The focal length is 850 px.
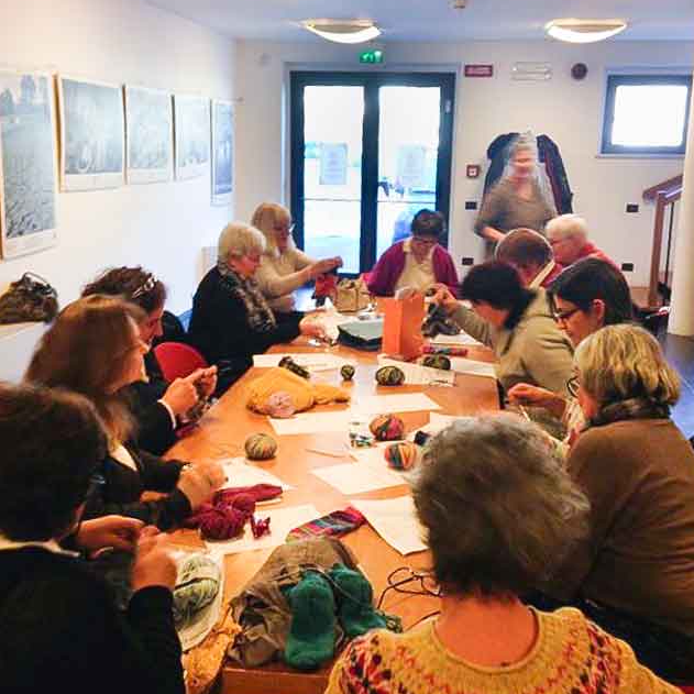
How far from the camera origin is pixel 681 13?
652 cm

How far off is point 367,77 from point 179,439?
6959mm

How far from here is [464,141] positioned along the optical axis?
28.9 feet

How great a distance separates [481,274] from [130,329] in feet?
5.17

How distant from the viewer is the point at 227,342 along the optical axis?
12.9 ft

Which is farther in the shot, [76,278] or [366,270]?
[366,270]

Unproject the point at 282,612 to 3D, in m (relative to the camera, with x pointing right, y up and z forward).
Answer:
(-0.12, -0.49, 1.58)

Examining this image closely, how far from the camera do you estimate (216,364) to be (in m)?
3.91

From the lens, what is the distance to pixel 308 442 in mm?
2612

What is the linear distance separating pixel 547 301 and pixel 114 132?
3.62 metres

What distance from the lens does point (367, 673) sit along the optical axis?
111 centimetres

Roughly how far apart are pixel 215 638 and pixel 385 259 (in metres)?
3.76

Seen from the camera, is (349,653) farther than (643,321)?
No

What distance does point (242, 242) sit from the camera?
398cm

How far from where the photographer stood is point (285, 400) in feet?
9.42

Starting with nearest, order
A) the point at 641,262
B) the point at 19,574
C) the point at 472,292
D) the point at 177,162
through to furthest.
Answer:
the point at 19,574 < the point at 472,292 < the point at 177,162 < the point at 641,262

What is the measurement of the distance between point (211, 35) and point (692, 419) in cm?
556

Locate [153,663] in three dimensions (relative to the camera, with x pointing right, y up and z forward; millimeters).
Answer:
(-287, -469, 1253)

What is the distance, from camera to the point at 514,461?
1161 mm

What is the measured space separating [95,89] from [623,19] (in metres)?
4.18

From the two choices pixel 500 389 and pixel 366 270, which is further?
pixel 366 270

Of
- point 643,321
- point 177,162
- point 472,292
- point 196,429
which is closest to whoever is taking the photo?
point 196,429

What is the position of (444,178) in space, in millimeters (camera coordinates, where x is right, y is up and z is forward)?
(1029, 1769, 8911)
